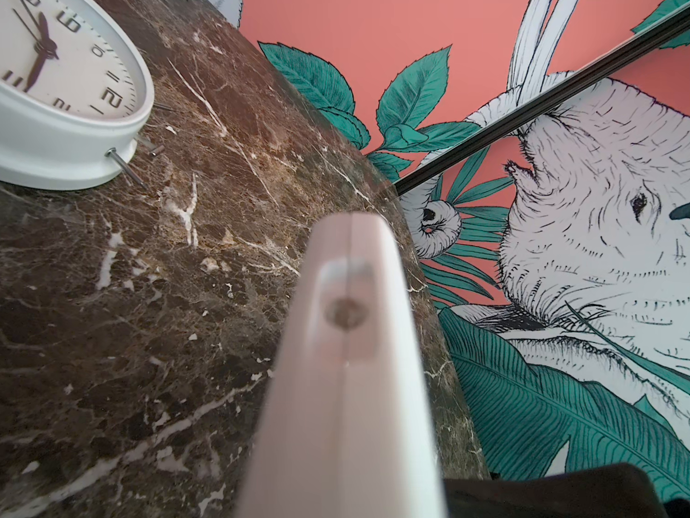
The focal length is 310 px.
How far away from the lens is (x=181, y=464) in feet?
0.62

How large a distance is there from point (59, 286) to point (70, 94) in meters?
0.10

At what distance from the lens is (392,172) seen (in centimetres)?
90.5

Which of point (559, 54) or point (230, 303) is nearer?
point (230, 303)

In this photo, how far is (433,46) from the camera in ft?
1.98

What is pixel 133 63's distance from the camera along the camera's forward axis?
8.19 inches

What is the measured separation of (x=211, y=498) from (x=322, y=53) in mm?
638

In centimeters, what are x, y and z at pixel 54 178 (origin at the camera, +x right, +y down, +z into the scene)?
(-16.2, -4.2, 17.8)

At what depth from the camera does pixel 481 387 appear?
2.394 feet

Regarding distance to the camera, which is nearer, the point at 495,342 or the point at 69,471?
the point at 69,471

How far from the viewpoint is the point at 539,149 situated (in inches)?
30.25

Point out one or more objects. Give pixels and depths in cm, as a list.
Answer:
- clock (19,84): 15.4 cm

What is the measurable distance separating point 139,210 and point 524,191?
32.28 inches

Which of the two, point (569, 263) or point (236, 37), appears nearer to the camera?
point (236, 37)

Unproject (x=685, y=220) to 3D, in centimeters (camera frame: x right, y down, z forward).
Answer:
(67.2, -7.1, 58.4)

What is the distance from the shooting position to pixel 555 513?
59 mm

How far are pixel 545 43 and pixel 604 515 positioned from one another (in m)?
0.83

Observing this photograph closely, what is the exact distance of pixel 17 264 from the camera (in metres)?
0.16
